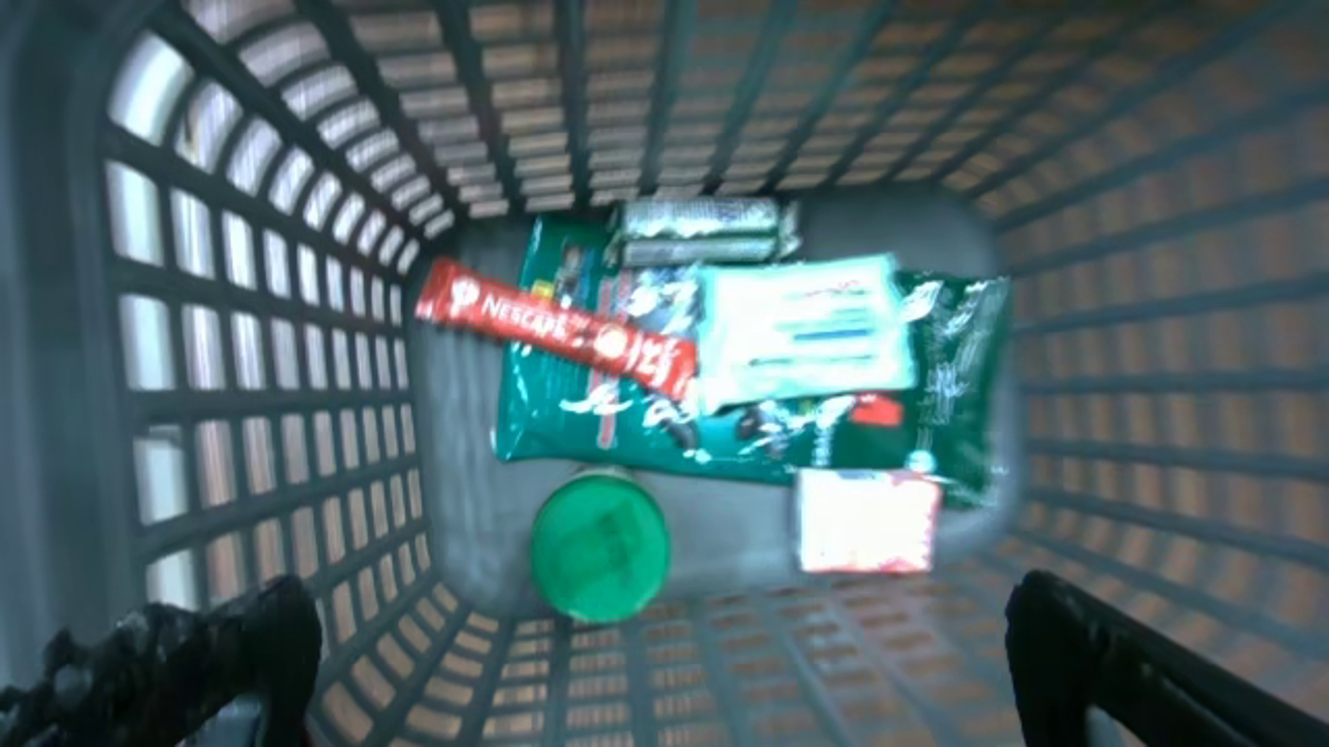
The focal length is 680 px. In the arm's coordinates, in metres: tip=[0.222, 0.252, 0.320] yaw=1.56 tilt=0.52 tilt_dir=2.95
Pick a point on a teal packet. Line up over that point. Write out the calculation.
Teal packet: at (584, 416)
Going straight down, the gripper lands at: (614, 471)
Offset right in the picture ≈ -0.015 m
Offset up in the picture ≈ 0.027 m
Picture right, in the arm's axes = (cos(yaw), sin(yaw)) = (cos(1.56), sin(1.56)) = (0.011, 1.000)
Picture up, in the arm's axes = (-sin(yaw), cos(yaw)) = (-1.000, 0.011)
Move = offset right × picture right + offset up × picture up = -0.015 × (0.011, 1.000) + 0.027 × (-1.000, 0.011) = (-0.027, -0.015) m
New position = tip + move = (0.222, 0.252) + (-0.027, -0.015) = (0.195, 0.237) m
Distance to move = √((-0.027)² + (-0.015)²) = 0.031 m
Lined up already (within 0.02 m)? 0.031 ≥ 0.02, so no
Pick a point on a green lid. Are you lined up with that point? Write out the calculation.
Green lid: at (603, 532)
Going straight down, the gripper lands at: (614, 471)
Offset right in the picture ≈ -0.005 m
Offset up in the picture ≈ -0.027 m
Picture right, in the arm's axes = (cos(yaw), sin(yaw)) = (cos(1.56), sin(1.56)) = (0.011, 1.000)
Picture up, in the arm's axes = (-sin(yaw), cos(yaw)) = (-1.000, 0.011)
Move = offset right × picture right + offset up × picture up = -0.005 × (0.011, 1.000) + (-0.027) × (-1.000, 0.011) = (0.027, -0.005) m
New position = tip + move = (0.222, 0.252) + (0.027, -0.005) = (0.249, 0.247) m
Distance to move = √(0.027² + (-0.005)²) = 0.027 m
Lined up (within 0.02 m)? 0.027 ≥ 0.02, so no
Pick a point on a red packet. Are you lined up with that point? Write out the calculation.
Red packet: at (472, 301)
Going straight down, the gripper lands at: (614, 471)
Offset right in the picture ≈ -0.077 m
Offset up in the picture ≈ 0.088 m
Picture right, in the arm's axes = (cos(yaw), sin(yaw)) = (cos(1.56), sin(1.56)) = (0.011, 1.000)
Picture up, in the arm's axes = (-sin(yaw), cos(yaw)) = (-1.000, 0.011)
Move = offset right × picture right + offset up × picture up = -0.077 × (0.011, 1.000) + 0.088 × (-1.000, 0.011) = (-0.089, -0.076) m
New position = tip + move = (0.222, 0.252) + (-0.089, -0.076) = (0.133, 0.176) m
Distance to move = √((-0.089)² + (-0.076)²) = 0.117 m
Lined up (within 0.02 m)? 0.117 ≥ 0.02, so no
